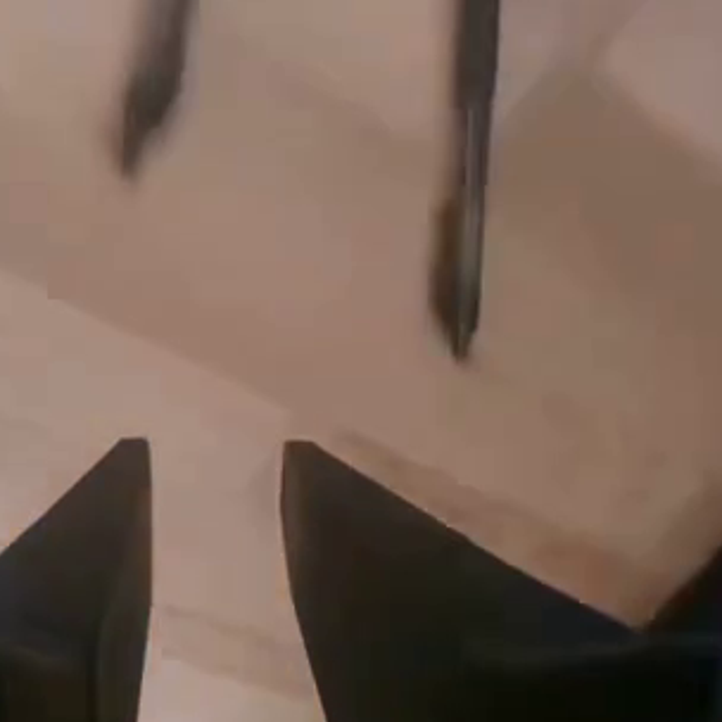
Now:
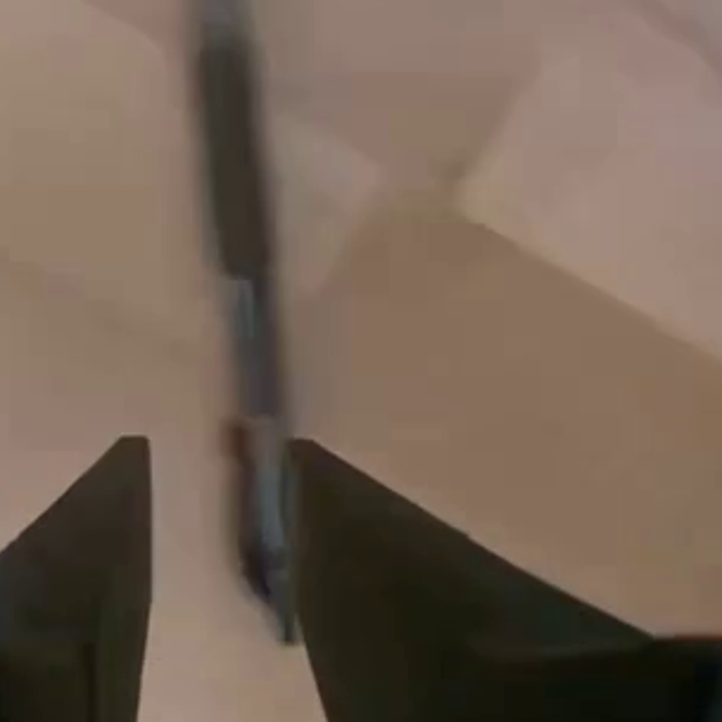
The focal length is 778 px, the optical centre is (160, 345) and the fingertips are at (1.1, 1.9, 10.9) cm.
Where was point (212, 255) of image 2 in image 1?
[453, 91]
